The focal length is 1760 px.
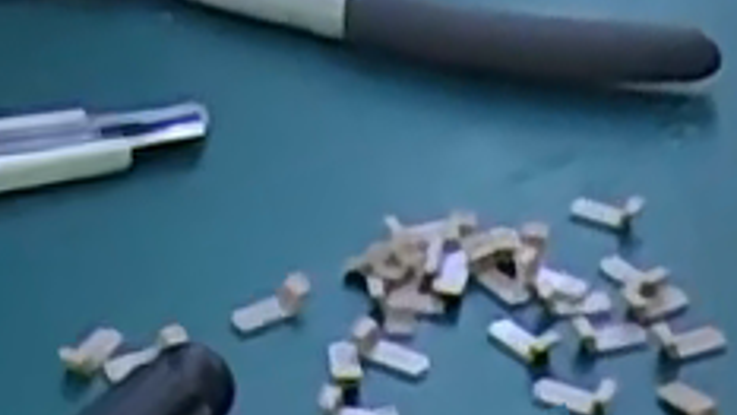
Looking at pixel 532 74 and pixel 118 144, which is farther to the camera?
pixel 532 74

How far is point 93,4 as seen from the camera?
347 millimetres

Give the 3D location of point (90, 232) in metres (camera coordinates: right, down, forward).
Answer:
(-0.045, 0.004, 0.287)

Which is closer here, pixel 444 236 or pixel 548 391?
pixel 548 391

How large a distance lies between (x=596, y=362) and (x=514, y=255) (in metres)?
0.024

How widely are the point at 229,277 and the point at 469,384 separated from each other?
0.046 m

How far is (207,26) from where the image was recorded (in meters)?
0.341

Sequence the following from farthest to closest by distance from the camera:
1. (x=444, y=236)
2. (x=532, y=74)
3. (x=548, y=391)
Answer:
(x=532, y=74) → (x=444, y=236) → (x=548, y=391)

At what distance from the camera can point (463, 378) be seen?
261 mm

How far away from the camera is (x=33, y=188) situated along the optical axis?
29.1 centimetres

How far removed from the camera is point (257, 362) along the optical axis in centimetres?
26.3

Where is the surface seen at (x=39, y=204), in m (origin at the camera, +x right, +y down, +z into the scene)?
(-0.053, -0.001, 0.288)

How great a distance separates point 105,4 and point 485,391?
0.425 feet

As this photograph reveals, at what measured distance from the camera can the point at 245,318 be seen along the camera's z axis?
0.878 ft

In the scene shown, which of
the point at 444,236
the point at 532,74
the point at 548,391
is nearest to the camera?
the point at 548,391

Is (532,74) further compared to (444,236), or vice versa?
(532,74)

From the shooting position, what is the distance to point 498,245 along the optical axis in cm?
28.1

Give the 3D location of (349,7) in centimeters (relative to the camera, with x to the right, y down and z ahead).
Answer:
(-0.4, -3.8, 33.5)

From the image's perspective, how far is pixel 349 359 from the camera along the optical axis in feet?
0.858

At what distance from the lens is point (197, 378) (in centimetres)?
23.6

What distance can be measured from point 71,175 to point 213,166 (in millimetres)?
25

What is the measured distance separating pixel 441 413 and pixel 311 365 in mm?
21
